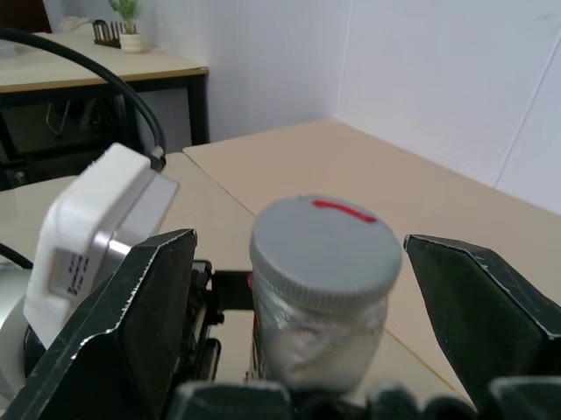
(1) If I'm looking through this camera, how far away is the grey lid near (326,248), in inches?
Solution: 3.3in.
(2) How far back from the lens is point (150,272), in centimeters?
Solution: 6.9cm.
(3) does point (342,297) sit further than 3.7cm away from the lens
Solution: Yes.
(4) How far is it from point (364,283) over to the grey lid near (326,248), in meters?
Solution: 0.012m.
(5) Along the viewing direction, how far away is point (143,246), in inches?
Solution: 3.1in.
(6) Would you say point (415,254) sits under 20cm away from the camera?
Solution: Yes.
